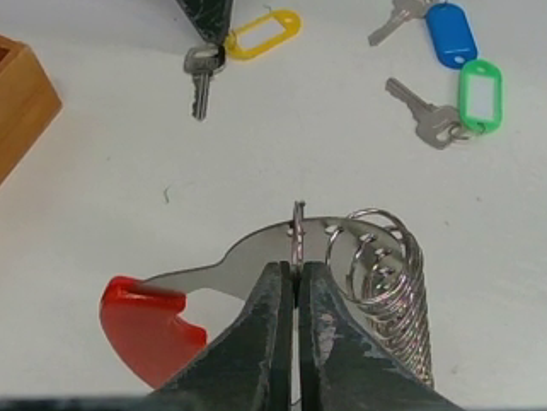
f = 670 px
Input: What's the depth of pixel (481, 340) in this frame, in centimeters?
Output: 27.5 cm
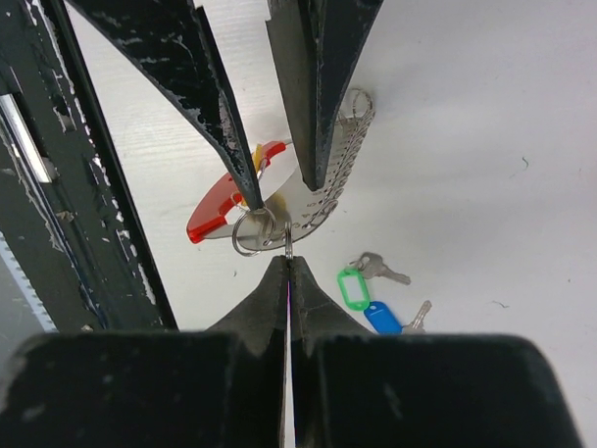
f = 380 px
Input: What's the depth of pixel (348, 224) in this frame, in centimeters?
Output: 31.3 cm
